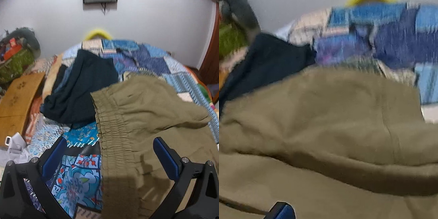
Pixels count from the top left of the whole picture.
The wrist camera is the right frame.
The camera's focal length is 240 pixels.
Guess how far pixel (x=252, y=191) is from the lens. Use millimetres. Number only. 215
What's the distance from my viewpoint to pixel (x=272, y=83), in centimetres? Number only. 55
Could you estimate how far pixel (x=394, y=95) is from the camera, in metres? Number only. 0.40
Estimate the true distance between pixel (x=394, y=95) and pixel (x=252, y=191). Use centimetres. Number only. 27
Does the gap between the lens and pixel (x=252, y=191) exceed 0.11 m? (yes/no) Yes.
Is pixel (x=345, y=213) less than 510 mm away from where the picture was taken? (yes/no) Yes.
